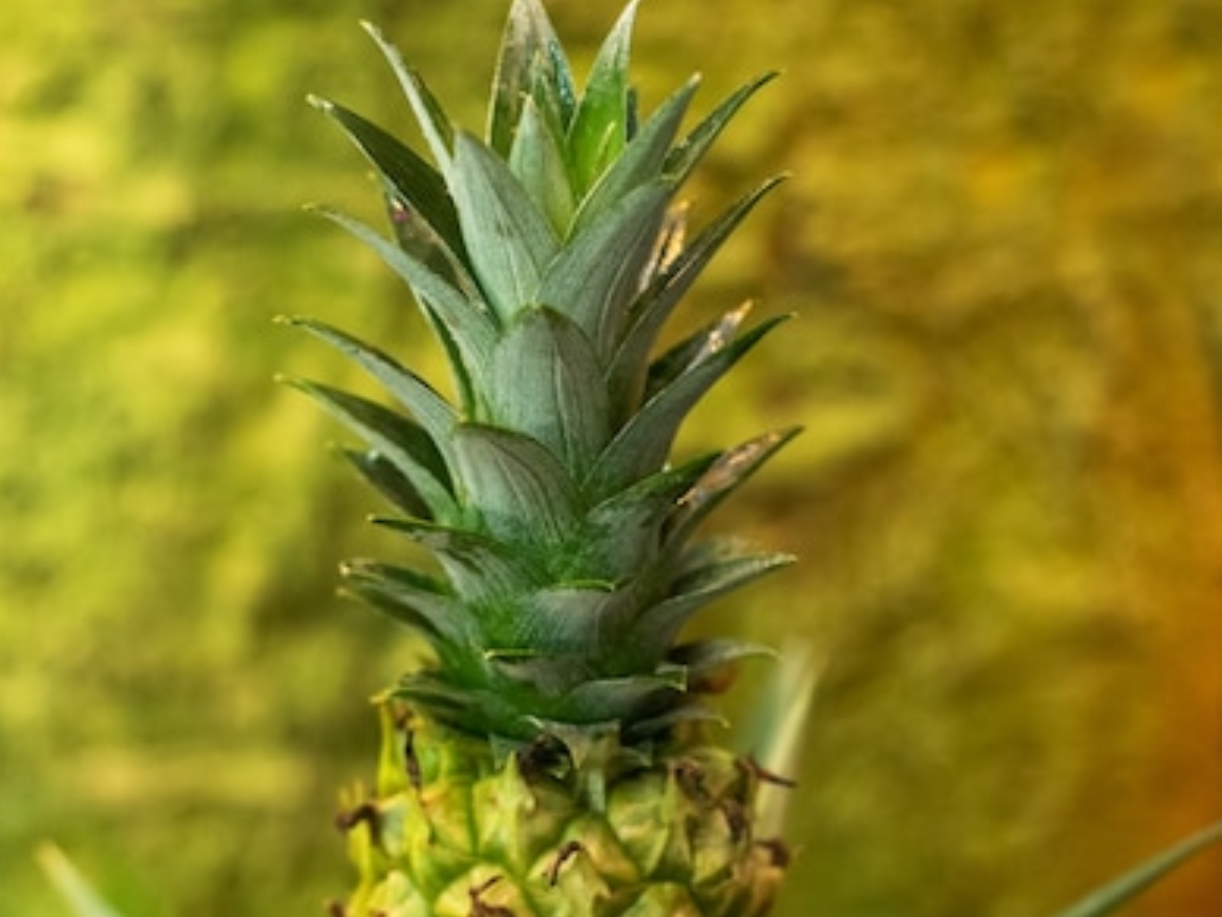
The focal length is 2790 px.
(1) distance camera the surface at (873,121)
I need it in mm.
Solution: 801 millimetres
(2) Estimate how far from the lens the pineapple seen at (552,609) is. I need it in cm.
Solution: 53.7 centimetres
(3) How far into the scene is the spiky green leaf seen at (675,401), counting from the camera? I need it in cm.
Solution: 53.0 centimetres
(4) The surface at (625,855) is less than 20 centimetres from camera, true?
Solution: nope
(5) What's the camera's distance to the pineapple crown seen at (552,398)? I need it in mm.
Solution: 532 millimetres
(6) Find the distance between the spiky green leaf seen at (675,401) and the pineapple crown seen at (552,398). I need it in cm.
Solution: 2.3 centimetres
